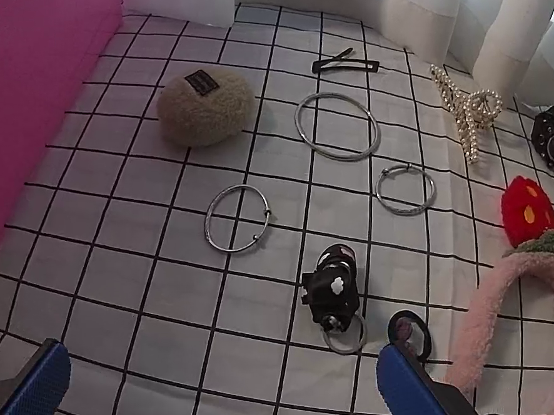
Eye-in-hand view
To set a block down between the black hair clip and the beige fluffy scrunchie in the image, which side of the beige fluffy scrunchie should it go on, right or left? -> Right.
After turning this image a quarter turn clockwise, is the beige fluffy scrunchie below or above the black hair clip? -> Above.
